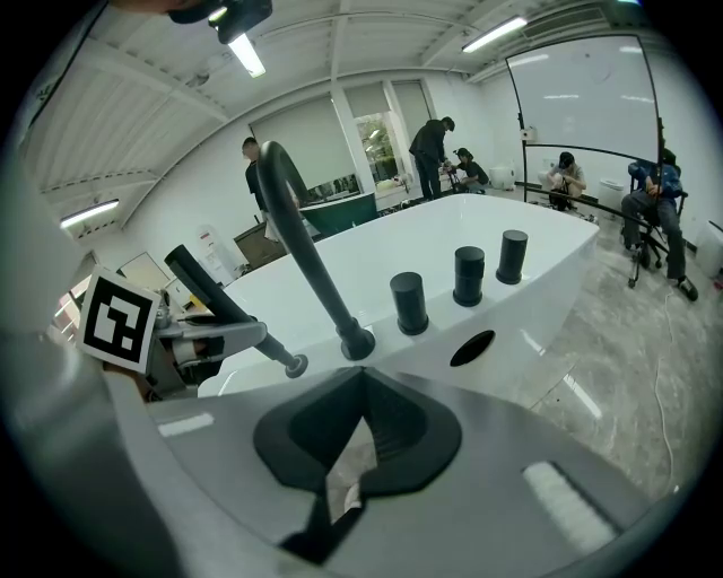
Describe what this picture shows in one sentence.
A fisheye view from a gripper shows a white bathtub with black fixtures in a bright room, with several people standing, crouching or sitting in the background.
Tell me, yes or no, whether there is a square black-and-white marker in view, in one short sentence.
Yes, there is a square black-and-white marker on the left side.
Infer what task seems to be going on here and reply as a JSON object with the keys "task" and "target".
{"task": "moving a gripper near the fixtures of a bathtub, possibly to operate or grasp one", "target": "unclear, perhaps the black handheld shower or the faucet controls"}
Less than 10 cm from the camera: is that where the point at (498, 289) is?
no
